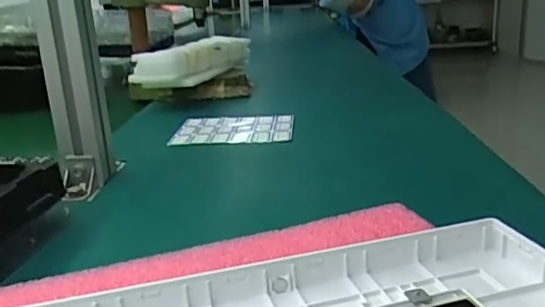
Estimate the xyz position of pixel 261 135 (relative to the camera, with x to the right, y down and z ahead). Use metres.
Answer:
(-0.014, -0.023, 0.679)

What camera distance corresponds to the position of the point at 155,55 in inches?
32.09

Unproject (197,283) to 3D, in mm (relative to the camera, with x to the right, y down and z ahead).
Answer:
(-36, 61, 259)

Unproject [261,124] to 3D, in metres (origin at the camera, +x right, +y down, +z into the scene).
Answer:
(-0.015, -0.038, 0.720)

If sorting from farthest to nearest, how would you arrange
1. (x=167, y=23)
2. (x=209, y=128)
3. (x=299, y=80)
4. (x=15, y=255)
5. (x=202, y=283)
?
(x=299, y=80) > (x=167, y=23) > (x=209, y=128) > (x=15, y=255) > (x=202, y=283)

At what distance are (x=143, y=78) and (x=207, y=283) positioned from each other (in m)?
0.608

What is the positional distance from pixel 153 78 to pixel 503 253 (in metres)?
0.628

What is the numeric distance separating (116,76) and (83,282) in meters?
0.661

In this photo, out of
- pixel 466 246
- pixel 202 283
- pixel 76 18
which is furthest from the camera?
pixel 76 18

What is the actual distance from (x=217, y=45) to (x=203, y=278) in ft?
2.431

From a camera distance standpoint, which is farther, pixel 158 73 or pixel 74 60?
pixel 158 73

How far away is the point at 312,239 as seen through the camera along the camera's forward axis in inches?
13.83

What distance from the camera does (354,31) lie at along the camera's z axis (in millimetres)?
2166

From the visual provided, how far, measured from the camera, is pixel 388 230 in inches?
13.97

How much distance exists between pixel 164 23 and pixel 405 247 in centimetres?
88.1

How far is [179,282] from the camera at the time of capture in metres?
0.257

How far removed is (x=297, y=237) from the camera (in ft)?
1.158

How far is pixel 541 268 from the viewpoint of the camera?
0.263 m

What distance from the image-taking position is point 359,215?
0.375m

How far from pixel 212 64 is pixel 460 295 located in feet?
2.309

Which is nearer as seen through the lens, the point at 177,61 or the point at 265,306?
the point at 265,306

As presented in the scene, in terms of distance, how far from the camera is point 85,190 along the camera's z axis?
522 mm

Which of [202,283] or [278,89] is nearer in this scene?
[202,283]
